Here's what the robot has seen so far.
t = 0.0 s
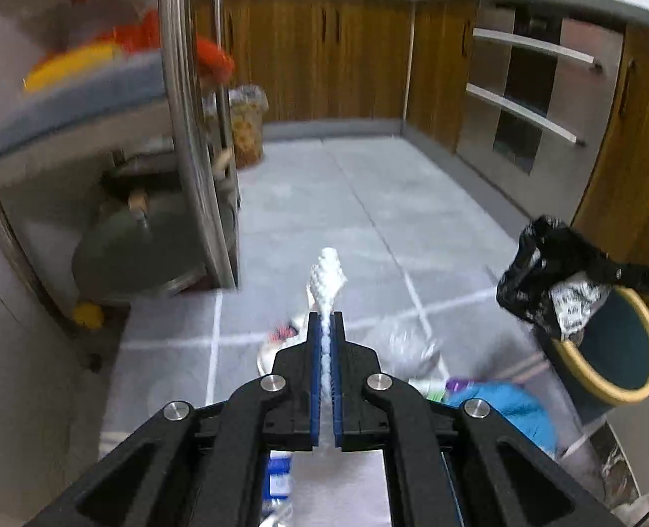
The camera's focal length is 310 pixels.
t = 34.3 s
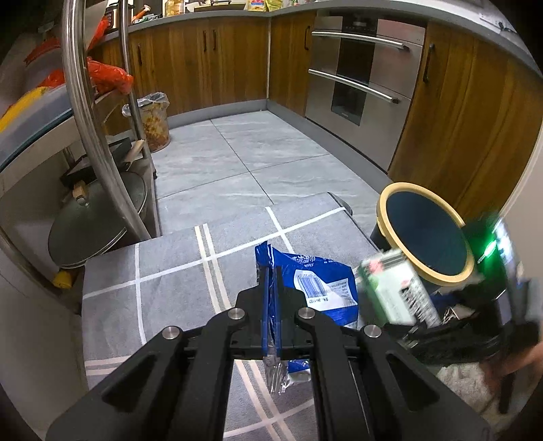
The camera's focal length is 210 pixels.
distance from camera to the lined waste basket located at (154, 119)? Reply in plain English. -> The estimated depth of the lined waste basket located at (154, 119) from the camera is 87.9 cm.
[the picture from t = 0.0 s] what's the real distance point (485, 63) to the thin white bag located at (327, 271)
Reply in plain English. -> The straight-line distance between point (485, 63) and the thin white bag located at (327, 271) is 107.0 cm.
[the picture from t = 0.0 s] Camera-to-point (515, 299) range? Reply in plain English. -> Measured from the camera, point (515, 299) is 23.3 cm away.
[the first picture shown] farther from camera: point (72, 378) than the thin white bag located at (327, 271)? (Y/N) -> Y
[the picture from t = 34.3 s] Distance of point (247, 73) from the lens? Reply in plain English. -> Point (247, 73) has a depth from the camera of 116.0 cm.
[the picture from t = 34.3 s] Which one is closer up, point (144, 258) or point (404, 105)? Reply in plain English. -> Comparing point (144, 258) and point (404, 105), the smaller distance from the camera belongs to point (144, 258).
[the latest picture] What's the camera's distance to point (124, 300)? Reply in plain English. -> Point (124, 300) lies at roughly 24.4 cm from the camera.
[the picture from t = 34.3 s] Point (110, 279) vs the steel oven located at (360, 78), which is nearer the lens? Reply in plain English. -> Of point (110, 279) and the steel oven located at (360, 78), the camera is closer to point (110, 279).
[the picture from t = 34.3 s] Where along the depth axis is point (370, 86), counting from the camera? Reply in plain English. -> The camera sees point (370, 86) at a depth of 61.2 cm.
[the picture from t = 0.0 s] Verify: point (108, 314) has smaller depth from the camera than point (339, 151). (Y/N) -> Y
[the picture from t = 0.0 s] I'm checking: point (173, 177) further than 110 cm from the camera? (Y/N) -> N
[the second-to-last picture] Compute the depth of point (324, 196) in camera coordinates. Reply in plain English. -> The estimated depth of point (324, 196) from the camera is 102.9 cm.
